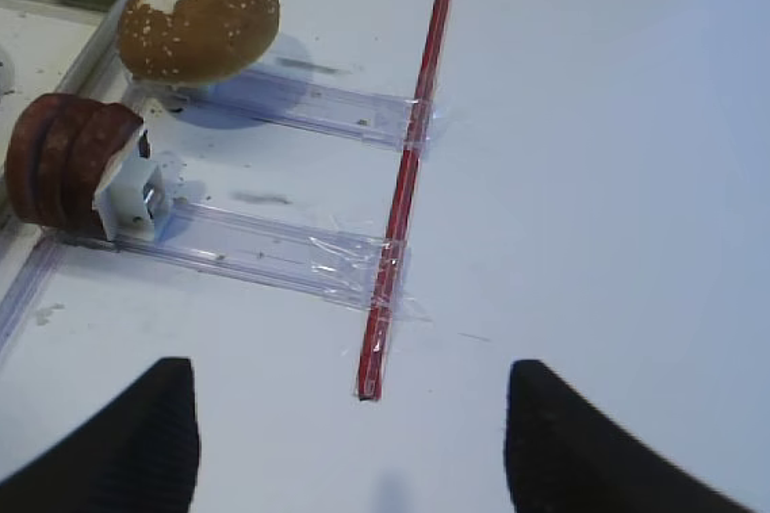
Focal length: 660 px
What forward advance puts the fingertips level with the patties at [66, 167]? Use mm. Approx. 183 millimeters.
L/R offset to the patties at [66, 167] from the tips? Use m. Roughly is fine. Should be 0.12 meters left.
